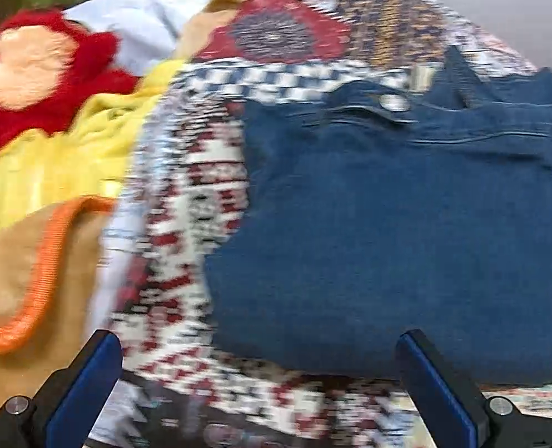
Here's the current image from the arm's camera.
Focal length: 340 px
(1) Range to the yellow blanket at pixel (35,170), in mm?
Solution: 191 mm
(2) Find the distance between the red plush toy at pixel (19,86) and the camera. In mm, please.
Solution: 286 mm
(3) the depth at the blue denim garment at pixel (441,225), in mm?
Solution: 201 mm
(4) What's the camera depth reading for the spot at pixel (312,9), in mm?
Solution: 440 mm
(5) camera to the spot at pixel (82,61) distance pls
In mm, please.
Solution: 361 mm
